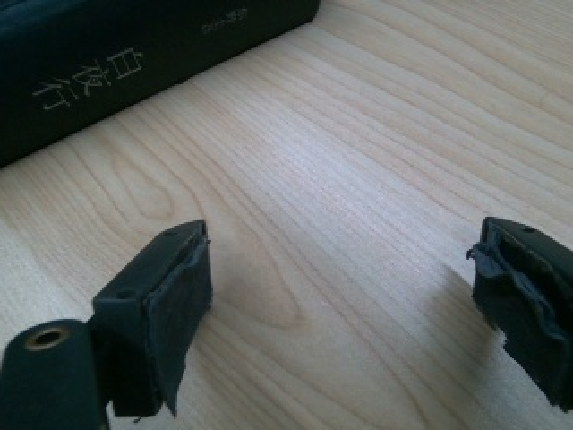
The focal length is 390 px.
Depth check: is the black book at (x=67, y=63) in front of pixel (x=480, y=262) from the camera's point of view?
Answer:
No.
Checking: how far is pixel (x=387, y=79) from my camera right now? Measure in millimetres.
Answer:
Approximately 144 millimetres.
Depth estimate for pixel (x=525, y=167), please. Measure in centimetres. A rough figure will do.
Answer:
It's about 12 centimetres away.
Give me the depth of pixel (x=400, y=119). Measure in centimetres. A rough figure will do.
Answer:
I'd estimate 13 centimetres.
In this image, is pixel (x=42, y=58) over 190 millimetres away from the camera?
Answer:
No.
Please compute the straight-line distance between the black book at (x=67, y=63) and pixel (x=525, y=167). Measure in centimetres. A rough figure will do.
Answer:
Around 14 centimetres.
